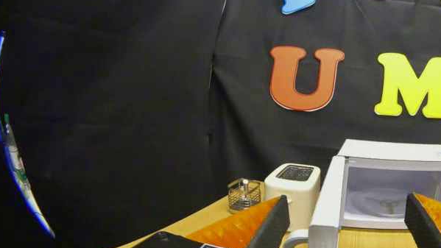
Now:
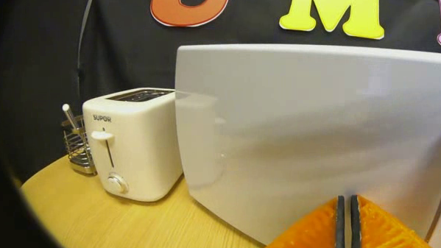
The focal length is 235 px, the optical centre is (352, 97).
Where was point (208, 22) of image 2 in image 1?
[320, 108]
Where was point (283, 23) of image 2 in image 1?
[377, 110]
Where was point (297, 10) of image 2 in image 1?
[387, 99]
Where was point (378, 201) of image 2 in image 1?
hidden
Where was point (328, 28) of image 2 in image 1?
[411, 112]
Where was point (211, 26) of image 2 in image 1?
[322, 111]
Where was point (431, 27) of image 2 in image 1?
out of view
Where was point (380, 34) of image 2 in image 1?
out of view
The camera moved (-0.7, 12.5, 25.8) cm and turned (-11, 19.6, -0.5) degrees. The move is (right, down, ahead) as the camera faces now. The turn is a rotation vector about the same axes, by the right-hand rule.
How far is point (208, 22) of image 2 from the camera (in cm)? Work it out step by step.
Match in image 1: (320, 108)
Lens distortion: too large to triangulate
Estimated depth ≈ 57.0 cm
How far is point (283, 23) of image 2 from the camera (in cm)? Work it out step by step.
Match in image 1: (377, 110)
Lens distortion: too large to triangulate
Estimated depth ≈ 66.3 cm
